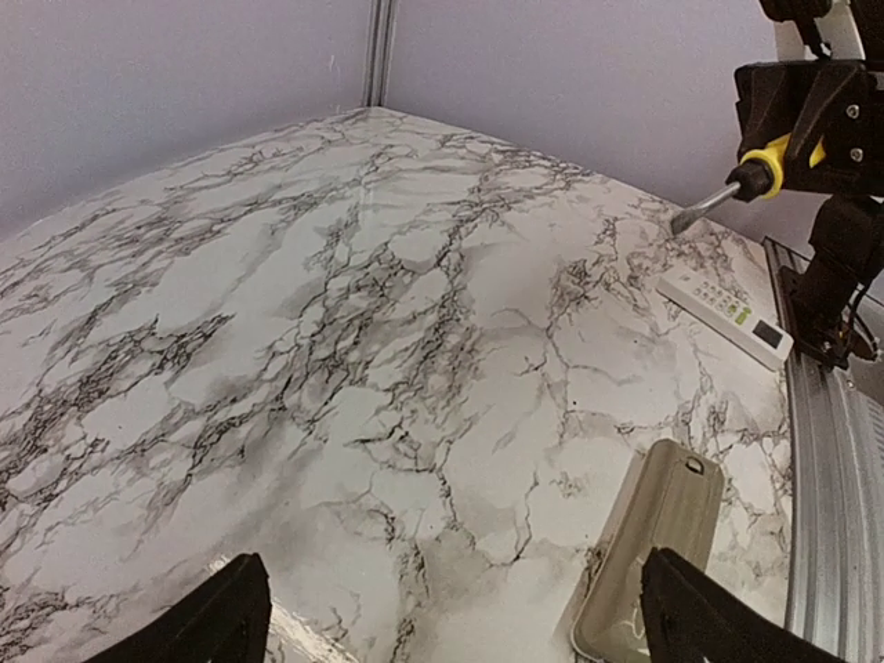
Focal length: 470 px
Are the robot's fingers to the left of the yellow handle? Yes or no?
yes

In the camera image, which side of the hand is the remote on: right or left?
right

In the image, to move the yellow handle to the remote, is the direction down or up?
down

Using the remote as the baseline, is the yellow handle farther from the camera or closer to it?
closer

